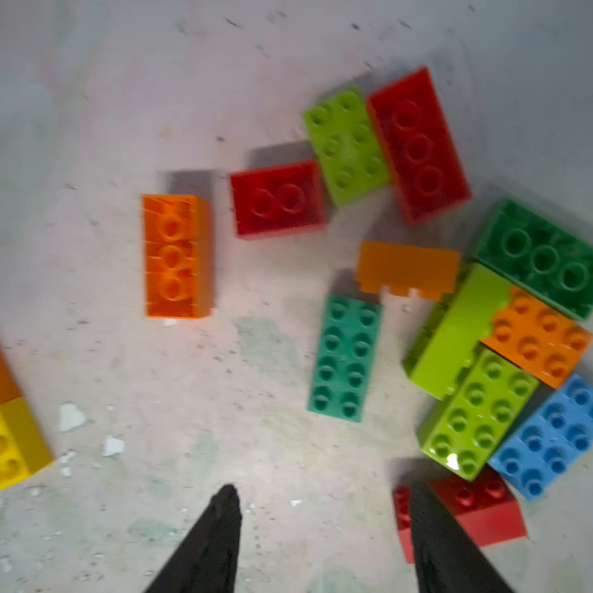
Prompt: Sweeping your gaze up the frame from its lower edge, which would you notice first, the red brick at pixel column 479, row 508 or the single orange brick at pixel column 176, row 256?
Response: the red brick

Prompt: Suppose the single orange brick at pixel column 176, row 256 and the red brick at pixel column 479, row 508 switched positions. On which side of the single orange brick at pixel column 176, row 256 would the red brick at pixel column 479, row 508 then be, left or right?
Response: left

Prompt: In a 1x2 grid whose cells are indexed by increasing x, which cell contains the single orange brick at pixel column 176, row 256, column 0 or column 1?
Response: column 0

